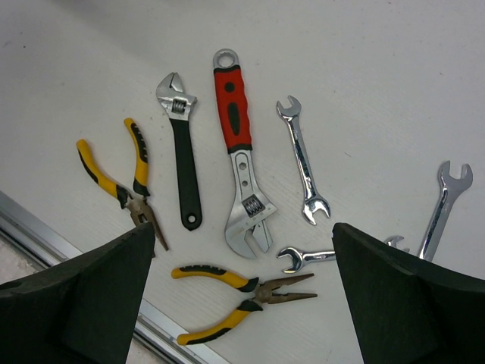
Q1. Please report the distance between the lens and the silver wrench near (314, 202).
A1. around 0.34 m

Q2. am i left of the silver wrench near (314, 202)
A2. yes

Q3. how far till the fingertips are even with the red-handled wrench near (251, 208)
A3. around 0.12 m

